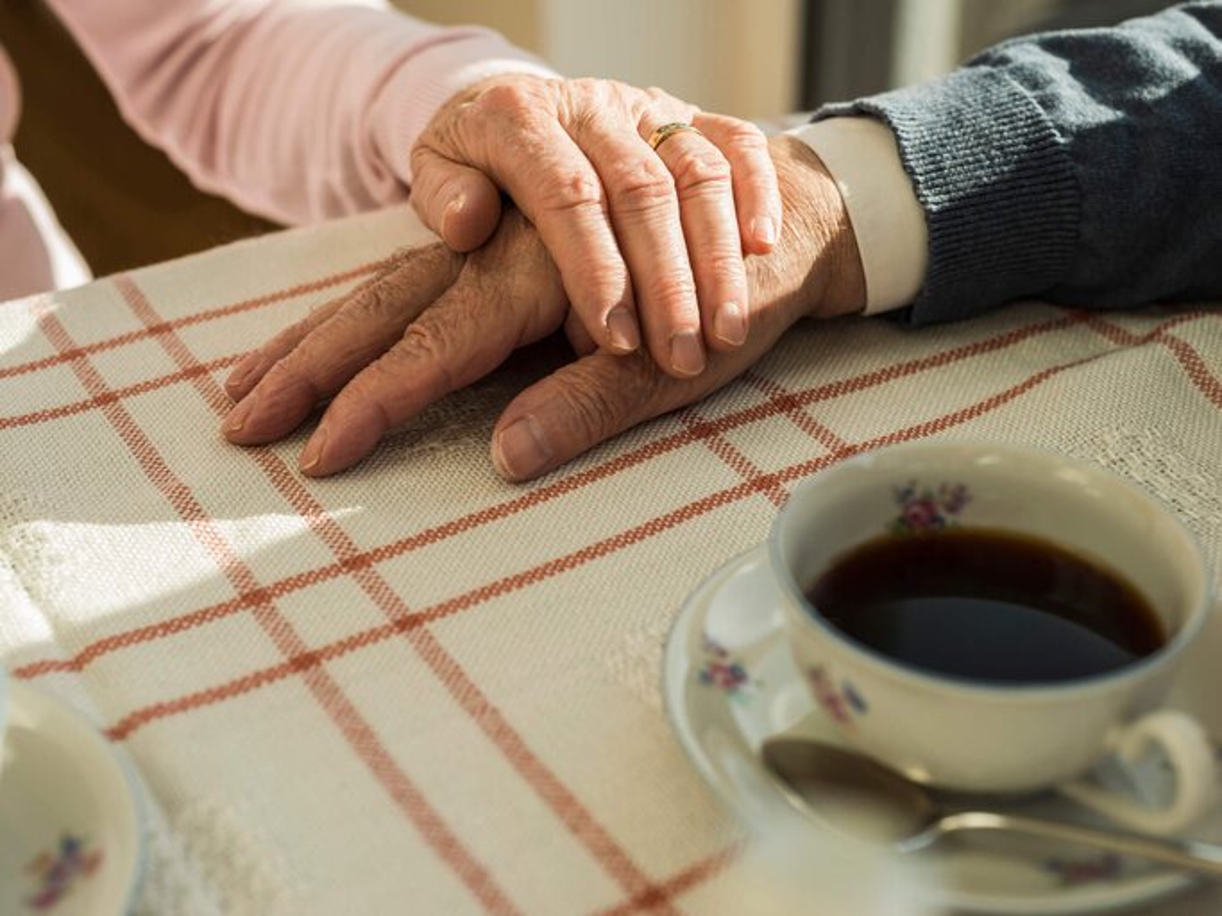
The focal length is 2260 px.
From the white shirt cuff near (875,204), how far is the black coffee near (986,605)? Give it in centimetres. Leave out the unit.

20.0

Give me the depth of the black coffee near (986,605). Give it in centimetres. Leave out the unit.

49.7

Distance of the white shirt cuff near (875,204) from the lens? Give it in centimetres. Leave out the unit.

66.6

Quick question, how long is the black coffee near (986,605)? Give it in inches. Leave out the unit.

3.1

